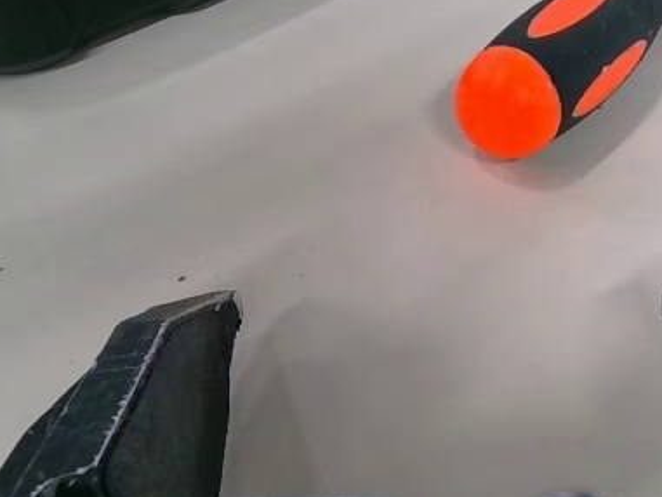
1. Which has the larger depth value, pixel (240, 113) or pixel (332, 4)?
pixel (332, 4)
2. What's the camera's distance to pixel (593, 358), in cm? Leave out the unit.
11.0
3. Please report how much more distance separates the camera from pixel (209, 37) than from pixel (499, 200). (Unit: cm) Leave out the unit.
4.1
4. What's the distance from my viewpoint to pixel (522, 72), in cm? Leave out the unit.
12.7
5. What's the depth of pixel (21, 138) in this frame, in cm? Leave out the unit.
15.7
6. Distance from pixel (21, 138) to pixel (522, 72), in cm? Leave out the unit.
10.6
